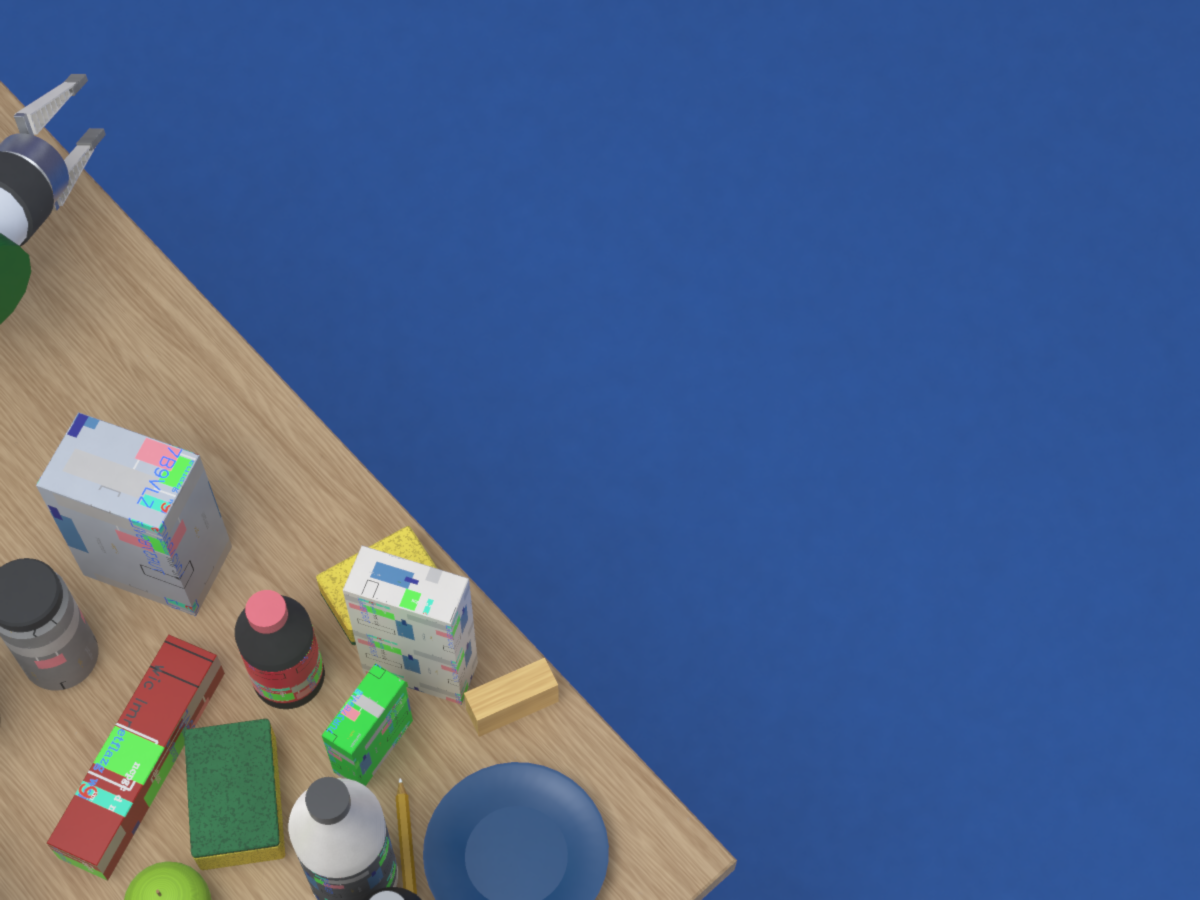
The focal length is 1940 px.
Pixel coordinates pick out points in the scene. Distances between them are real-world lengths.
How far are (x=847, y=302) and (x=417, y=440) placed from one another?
2.067 feet

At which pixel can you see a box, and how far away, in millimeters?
(368, 726), 1456 millimeters

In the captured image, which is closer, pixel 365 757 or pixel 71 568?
pixel 365 757

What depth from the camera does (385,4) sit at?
2940 mm

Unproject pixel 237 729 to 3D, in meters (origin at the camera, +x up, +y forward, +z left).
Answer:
(-0.217, 1.504, 0.281)

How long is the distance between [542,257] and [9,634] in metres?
1.384

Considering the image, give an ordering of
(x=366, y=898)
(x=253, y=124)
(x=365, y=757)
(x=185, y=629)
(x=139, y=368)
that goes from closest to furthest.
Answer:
(x=366, y=898)
(x=365, y=757)
(x=185, y=629)
(x=139, y=368)
(x=253, y=124)

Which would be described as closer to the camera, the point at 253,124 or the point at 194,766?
the point at 194,766

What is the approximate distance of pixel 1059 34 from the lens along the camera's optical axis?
293.3cm

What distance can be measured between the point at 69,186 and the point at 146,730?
19.55 inches

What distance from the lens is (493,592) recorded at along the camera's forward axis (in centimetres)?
248.6

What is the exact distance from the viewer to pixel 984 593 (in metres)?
2.497

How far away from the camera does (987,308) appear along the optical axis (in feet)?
8.860

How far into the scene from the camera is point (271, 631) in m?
1.450

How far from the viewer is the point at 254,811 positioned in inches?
58.00

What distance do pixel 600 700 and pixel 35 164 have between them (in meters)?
1.091

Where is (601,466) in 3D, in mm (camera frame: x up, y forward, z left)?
(-22, 2574, -2)

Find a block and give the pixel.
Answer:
(511, 697)

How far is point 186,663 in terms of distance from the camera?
1.527 m
